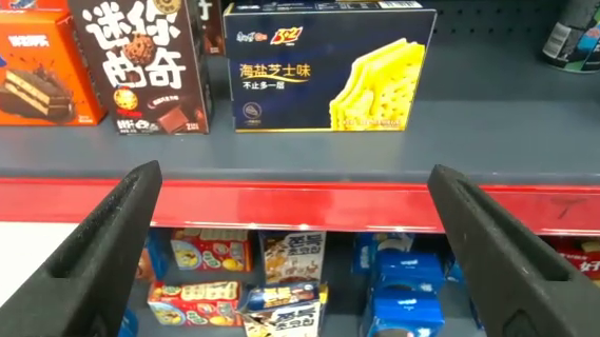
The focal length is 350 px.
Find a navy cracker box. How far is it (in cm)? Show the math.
Pixel: (326, 68)
Endpoints: (228, 68), (422, 66)
Span in pixels = sqrt((422 - 228)^2 + (68 - 66)^2) = 194 px
Real span ≈ 16.1 cm
Distance = focal length * real span / span in pixels = 350 * 16.1 / 194 = 29.0 cm
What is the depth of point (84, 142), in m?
0.32
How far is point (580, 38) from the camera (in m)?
0.39
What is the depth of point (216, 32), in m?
0.44
